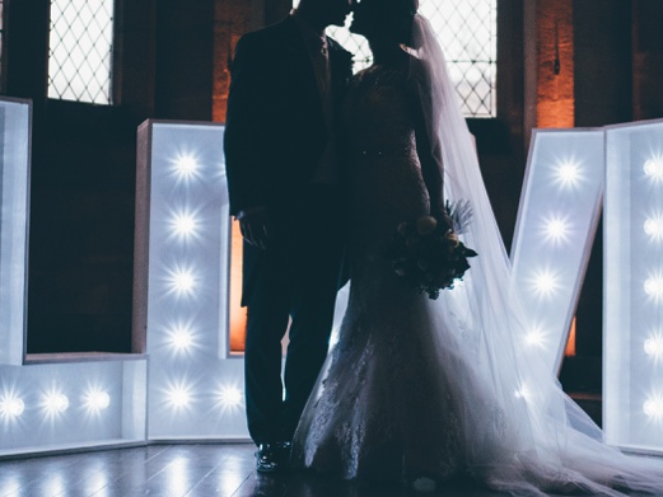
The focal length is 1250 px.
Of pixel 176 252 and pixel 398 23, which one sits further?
pixel 176 252

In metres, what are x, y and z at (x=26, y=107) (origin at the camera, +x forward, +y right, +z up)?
(5.27, -1.27, 0.59)

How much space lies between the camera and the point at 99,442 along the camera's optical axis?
5.47m

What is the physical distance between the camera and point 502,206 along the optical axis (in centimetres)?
850

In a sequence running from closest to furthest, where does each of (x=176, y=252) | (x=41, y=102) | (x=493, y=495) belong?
(x=493, y=495) → (x=176, y=252) → (x=41, y=102)

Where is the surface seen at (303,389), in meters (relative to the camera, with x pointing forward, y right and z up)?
(4.90, -0.11, -0.54)

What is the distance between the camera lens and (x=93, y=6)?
852cm

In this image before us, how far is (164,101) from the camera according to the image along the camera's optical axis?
8378 millimetres

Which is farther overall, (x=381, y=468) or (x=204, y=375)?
(x=204, y=375)

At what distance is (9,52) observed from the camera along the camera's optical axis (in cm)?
815

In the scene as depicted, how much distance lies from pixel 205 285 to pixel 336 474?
4.69 feet

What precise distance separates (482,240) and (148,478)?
5.06 feet

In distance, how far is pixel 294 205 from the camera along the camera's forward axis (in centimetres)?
480

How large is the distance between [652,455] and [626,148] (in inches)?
51.7

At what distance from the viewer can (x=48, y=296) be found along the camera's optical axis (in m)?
8.15

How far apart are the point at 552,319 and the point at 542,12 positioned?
11.6ft

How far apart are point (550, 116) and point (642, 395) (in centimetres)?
333

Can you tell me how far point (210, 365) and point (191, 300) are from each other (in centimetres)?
30

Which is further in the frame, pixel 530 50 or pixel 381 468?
pixel 530 50

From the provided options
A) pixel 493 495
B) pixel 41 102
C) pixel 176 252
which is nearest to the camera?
pixel 493 495

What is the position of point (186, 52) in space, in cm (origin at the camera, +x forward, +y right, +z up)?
(831, -96, 130)

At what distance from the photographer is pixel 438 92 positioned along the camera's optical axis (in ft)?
15.7

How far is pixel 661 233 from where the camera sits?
5201 millimetres
